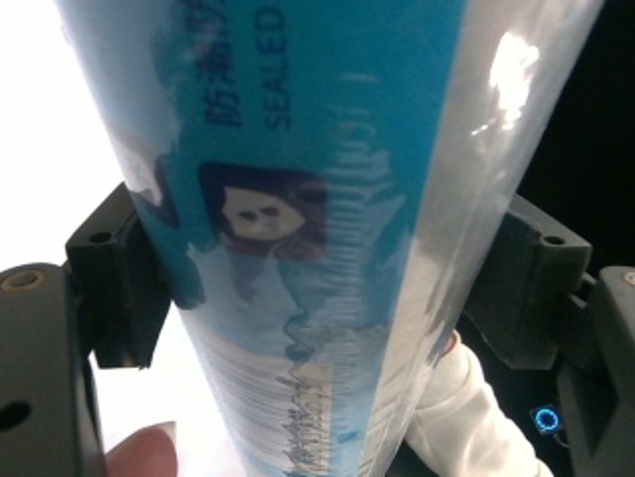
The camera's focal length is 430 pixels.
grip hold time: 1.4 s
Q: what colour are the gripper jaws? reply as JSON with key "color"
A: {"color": "black"}
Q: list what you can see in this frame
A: blue and clear plastic package, gripper jaws, fingertip, white sleeve, small blue ring light
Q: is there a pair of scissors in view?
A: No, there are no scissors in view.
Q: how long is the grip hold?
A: 1.4 s
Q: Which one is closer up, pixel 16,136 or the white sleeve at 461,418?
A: pixel 16,136
